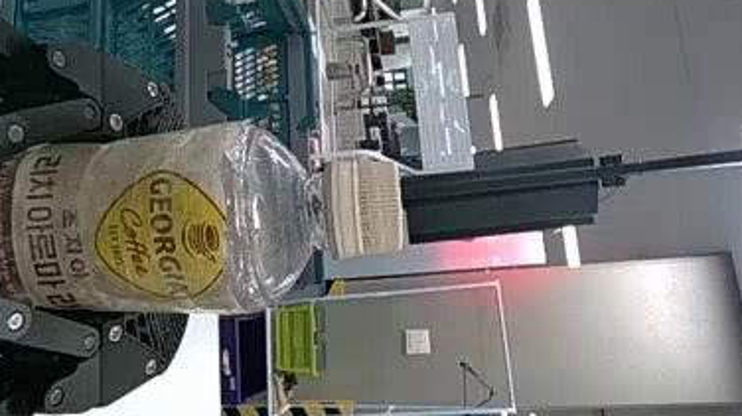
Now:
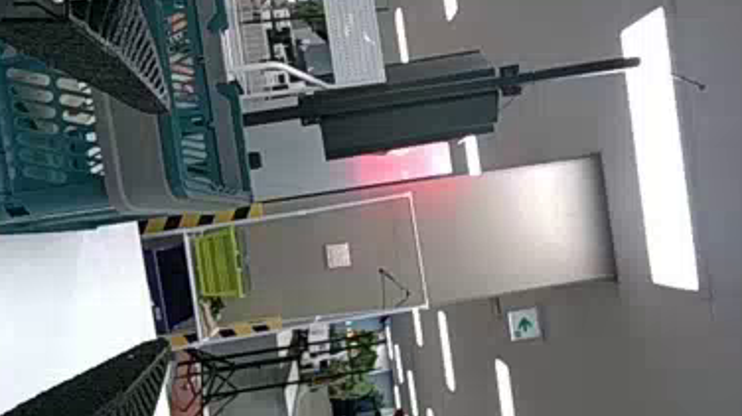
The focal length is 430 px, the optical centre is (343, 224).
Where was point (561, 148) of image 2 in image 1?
[678, 244]
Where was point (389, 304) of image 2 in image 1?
[471, 402]
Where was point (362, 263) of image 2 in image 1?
[442, 353]
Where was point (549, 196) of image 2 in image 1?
[666, 297]
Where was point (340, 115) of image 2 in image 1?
[427, 200]
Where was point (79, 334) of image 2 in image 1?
[147, 408]
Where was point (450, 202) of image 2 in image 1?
[544, 294]
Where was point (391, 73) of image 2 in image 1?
[480, 161]
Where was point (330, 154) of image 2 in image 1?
[415, 238]
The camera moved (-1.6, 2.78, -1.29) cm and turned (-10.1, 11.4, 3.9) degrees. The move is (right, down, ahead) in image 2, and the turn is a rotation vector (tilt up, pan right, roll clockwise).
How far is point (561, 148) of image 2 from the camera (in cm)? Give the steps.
In image 1: (678, 244)
Lens distortion: small
Corrected for the turn = (678, 244) rotated by (10.1, -11.4, -3.9) degrees = (558, 152)
Parallax in y = 152 - 148 = 4 px, too small to triangulate
Depth ≈ 286.4 cm
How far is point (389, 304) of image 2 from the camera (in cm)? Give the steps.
In image 1: (471, 402)
Lens distortion: small
Corrected for the turn = (471, 402) rotated by (10.1, -11.4, -3.9) degrees = (386, 308)
Parallax in y = 308 - 304 = 4 px, too small to triangulate
Depth ≈ 238.1 cm
